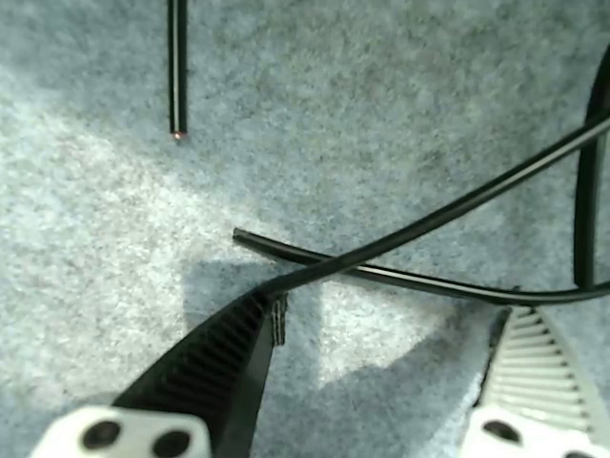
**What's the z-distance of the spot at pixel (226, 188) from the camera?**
The camera is separated from the spot at pixel (226, 188) by 4.6 inches.

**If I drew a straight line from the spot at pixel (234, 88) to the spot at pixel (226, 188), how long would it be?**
The spot at pixel (226, 188) lies at a distance from the spot at pixel (234, 88) of about 1.0 inches.

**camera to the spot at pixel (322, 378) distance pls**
In camera coordinates, the spot at pixel (322, 378) has a depth of 5.1 inches.

